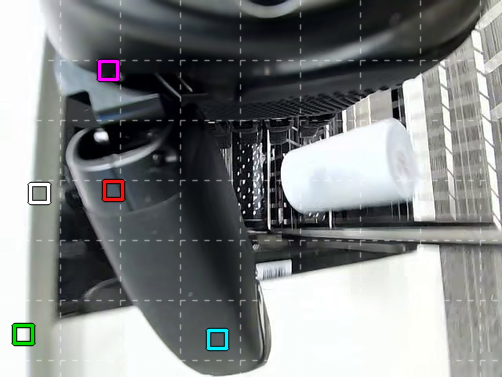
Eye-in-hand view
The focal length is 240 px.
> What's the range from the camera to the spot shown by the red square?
1.8 inches
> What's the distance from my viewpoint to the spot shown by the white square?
5.3 inches
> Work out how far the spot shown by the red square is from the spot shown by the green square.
5.9 inches
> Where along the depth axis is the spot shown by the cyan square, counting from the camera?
2.9 inches
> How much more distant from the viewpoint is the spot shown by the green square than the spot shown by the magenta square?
3.1 inches
